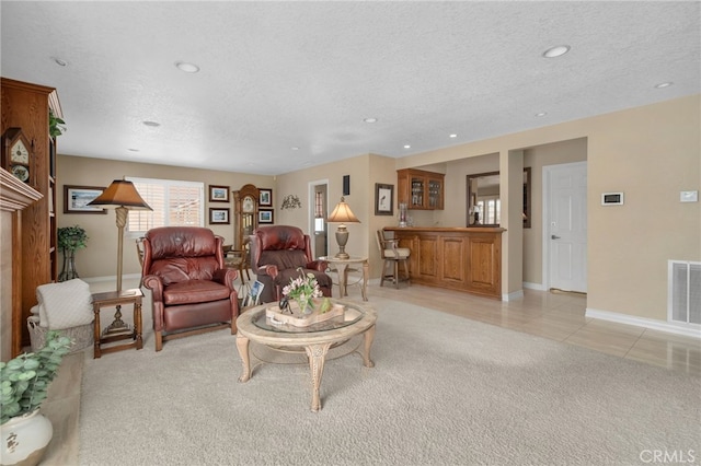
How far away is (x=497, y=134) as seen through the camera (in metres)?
4.75

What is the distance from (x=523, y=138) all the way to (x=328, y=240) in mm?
4023

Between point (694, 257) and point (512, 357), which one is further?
point (694, 257)

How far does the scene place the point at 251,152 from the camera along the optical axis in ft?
19.8

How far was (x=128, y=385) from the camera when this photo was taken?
2.24 m

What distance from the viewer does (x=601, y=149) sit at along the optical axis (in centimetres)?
387

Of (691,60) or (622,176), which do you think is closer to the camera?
(691,60)

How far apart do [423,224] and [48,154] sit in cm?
581

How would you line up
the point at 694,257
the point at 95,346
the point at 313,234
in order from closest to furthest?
the point at 95,346 → the point at 694,257 → the point at 313,234

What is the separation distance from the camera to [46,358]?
5.01 ft

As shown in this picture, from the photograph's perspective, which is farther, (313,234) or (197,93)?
(313,234)

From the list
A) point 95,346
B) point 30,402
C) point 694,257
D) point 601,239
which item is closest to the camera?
point 30,402

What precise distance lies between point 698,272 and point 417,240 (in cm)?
351

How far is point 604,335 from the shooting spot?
3.30 m

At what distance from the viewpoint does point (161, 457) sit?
154 centimetres

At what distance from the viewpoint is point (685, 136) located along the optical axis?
3.31 meters

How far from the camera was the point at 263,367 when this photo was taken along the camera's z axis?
2506 mm

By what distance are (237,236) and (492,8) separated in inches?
277

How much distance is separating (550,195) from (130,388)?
594 centimetres

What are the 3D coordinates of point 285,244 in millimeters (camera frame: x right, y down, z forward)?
(-856, 151, 4410)

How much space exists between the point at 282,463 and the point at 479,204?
5.77m

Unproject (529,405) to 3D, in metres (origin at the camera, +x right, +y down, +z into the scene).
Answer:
(1.06, 1.02, 1.99)

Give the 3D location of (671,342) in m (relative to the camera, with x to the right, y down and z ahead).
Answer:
(2.97, 1.02, 3.10)
